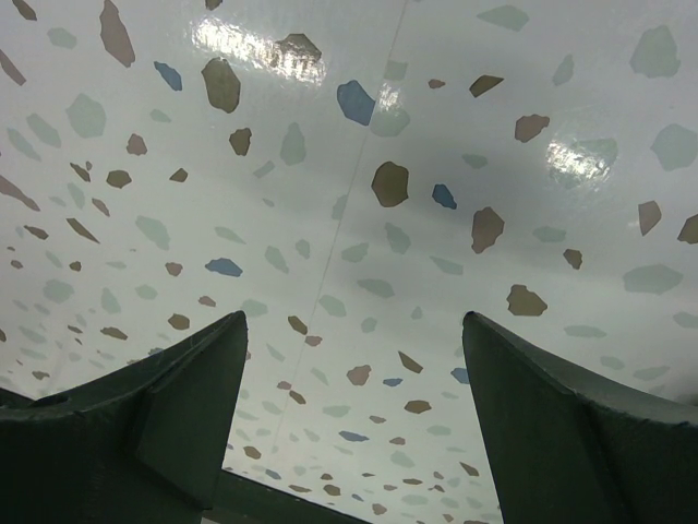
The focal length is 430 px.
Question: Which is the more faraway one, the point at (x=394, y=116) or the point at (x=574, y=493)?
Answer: point at (x=394, y=116)

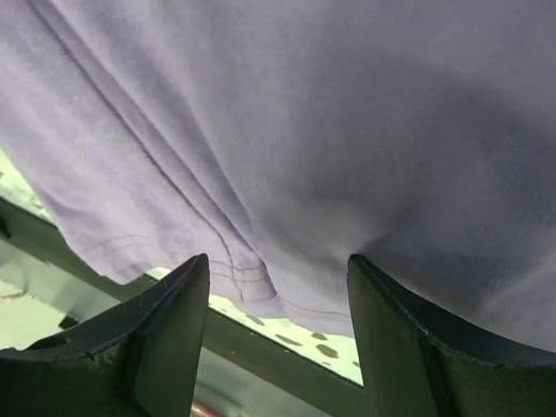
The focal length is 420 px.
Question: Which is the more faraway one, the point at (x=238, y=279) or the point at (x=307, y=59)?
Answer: point at (x=238, y=279)

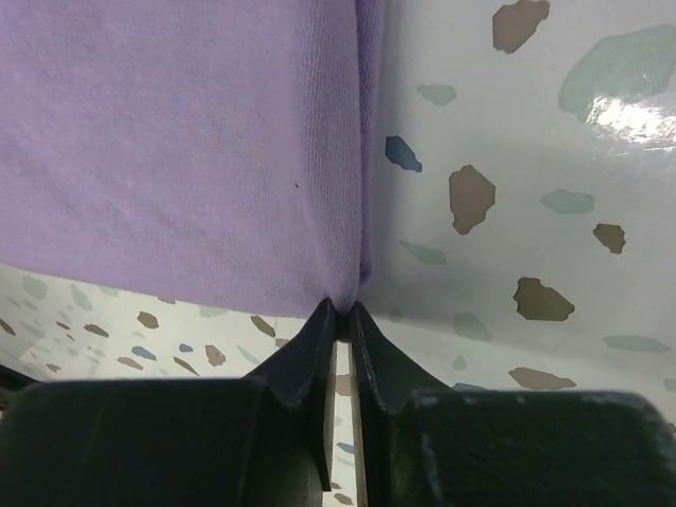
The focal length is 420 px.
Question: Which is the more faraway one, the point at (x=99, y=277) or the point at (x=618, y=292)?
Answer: point at (x=99, y=277)

